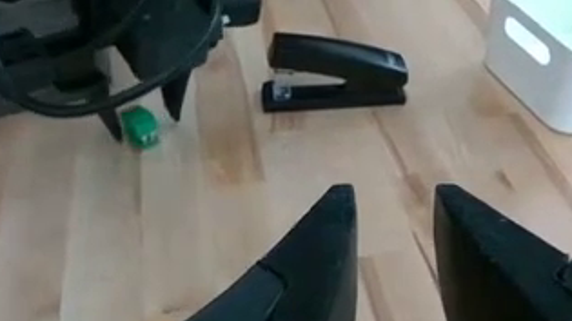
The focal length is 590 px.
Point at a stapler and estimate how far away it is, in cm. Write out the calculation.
Position in the image: (338, 71)
Edge pixels: (335, 38), (335, 107)
Span in pixels = 107 - 38 = 69 px
Physical span ≈ 5.7 cm
Depth = focal length × physical span / span in pixels = 590 × 5.7 / 69 = 48.7 cm
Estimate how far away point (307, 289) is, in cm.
6.8
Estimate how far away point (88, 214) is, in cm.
39.8
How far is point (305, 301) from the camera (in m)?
0.065
